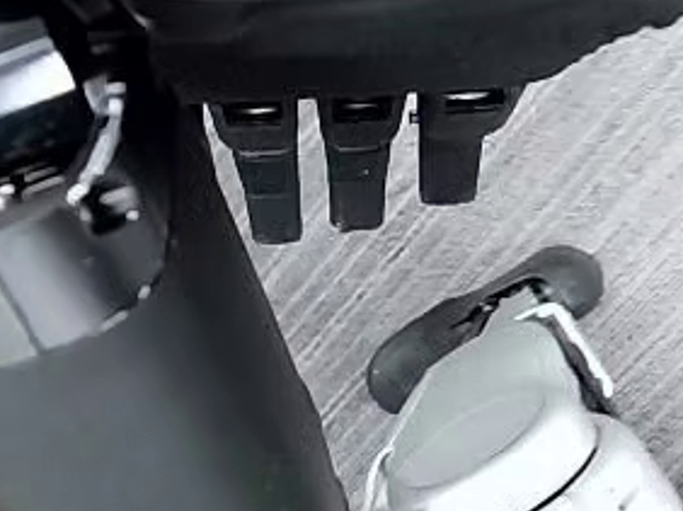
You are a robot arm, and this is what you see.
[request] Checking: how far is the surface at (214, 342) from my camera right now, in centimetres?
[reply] approx. 7.8 centimetres
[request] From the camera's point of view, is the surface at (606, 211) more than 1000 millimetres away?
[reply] no
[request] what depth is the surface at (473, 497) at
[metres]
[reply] approx. 0.260 metres
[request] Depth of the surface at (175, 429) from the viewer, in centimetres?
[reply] approx. 7.6 centimetres
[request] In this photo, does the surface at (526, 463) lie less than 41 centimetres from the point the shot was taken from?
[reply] yes
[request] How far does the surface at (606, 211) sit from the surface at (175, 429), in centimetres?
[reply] approx. 56.7 centimetres
